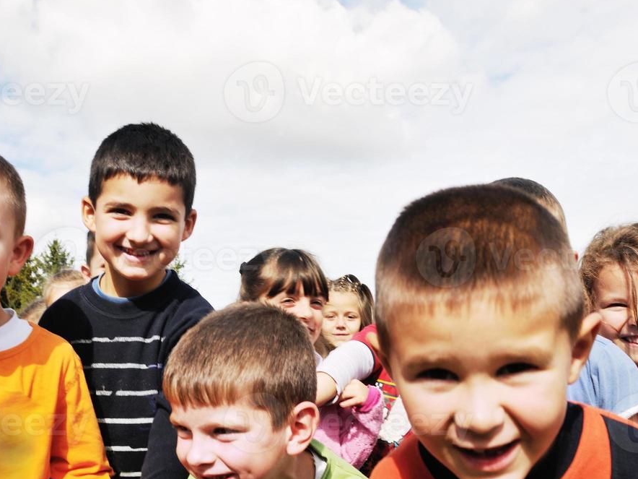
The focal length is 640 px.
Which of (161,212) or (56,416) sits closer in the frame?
(56,416)

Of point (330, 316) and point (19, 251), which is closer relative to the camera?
point (19, 251)

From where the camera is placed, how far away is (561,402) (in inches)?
62.3

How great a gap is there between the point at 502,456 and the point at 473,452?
2.8 inches

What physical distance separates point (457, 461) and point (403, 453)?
0.44 m

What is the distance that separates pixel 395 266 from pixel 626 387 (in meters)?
1.54

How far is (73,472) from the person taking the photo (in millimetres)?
2358

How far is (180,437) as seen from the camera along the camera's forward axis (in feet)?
7.61

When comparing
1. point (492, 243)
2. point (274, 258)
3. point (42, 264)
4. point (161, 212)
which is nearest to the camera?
point (492, 243)

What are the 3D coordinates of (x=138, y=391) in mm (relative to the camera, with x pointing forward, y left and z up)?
(2617, 765, -642)

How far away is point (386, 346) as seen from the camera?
5.69ft

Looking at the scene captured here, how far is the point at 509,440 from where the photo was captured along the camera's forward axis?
1.54 m

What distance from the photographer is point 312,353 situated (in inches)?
103

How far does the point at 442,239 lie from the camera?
1690 mm

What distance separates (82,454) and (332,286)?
4408 mm

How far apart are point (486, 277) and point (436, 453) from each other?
0.49 meters

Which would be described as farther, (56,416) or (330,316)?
(330,316)

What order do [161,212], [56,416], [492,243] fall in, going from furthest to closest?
[161,212] > [56,416] > [492,243]

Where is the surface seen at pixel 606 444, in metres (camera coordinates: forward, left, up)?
(1.76, -0.79, -0.57)

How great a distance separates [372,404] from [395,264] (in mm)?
1752

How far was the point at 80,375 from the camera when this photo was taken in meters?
2.47

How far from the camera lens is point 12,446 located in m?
2.22

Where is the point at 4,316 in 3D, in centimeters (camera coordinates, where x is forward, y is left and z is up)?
(240, 122, -30)
